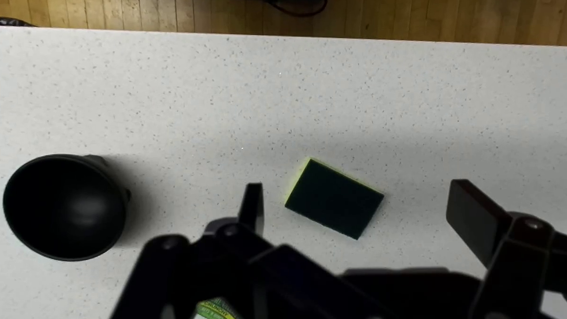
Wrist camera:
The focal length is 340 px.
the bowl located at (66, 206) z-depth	42.3 cm.
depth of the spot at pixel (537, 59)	41.9 cm.
